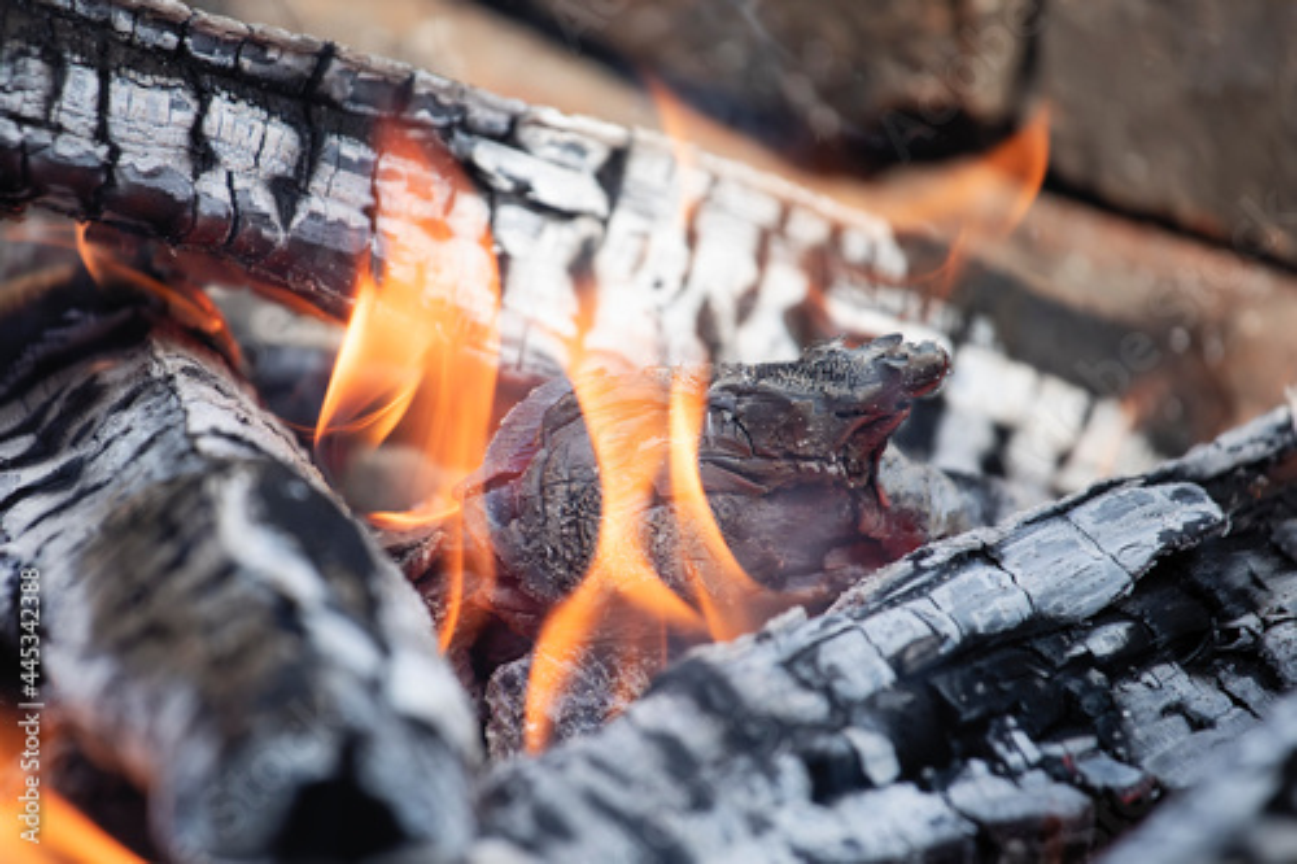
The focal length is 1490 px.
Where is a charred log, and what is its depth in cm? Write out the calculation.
Pixel: (740, 468)
Endpoints: (470, 504), (937, 385)
Span in pixels = √((937 − 470)² + (504 − 385)²) = 482 px
True span ≈ 11.0 cm
Depth = focal length × true span / span in pixels = 1490 × 11.0 / 482 = 34.0 cm
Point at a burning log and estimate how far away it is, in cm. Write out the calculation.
Pixel: (693, 509)
Endpoints: (439, 608), (948, 364)
Span in pixels = √((948 − 439)² + (608 − 364)²) = 564 px
True span ≈ 13.0 cm
Depth = focal length × true span / span in pixels = 1490 × 13.0 / 564 = 34.3 cm
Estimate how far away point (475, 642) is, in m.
0.363
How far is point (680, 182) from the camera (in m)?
0.427
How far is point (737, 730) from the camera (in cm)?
27.9
